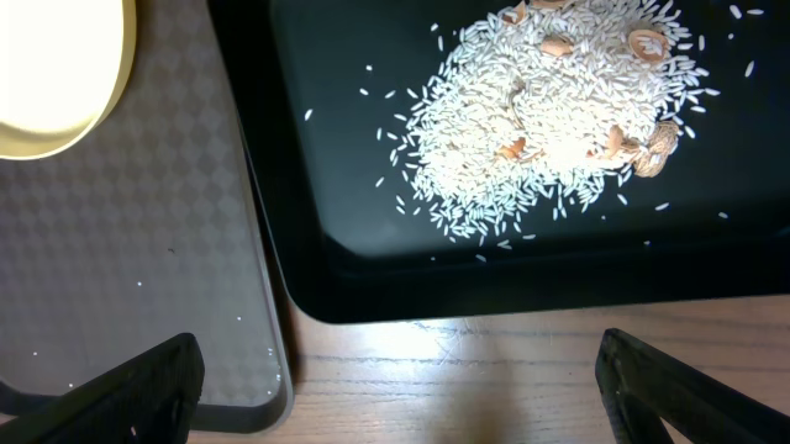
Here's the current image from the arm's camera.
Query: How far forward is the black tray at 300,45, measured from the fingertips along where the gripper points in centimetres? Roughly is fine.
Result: 16
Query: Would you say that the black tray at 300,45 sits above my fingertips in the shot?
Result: yes
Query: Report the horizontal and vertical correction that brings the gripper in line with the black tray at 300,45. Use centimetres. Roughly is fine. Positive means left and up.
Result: 5, 7
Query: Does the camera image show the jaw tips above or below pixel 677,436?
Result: above
